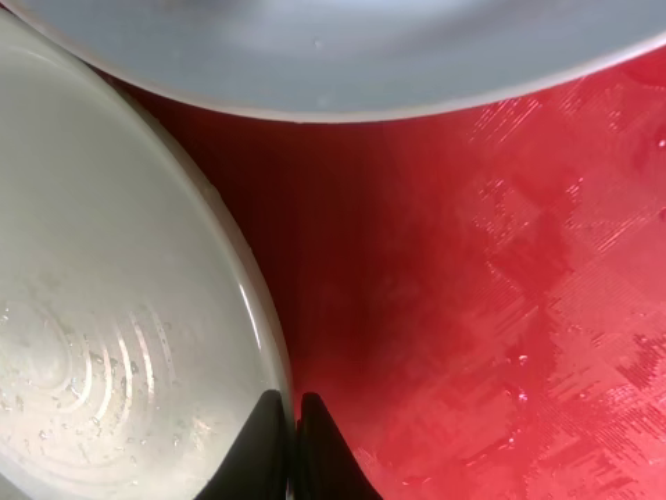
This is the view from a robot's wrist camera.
What is the distance between the camera and the white plate located at [39, 229]? (in m) Answer in JSON.

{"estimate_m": 0.118}

Say whether the arm needs to shift left or right to align with the white plate located at [39, 229]. Answer in JSON.

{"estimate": "left"}

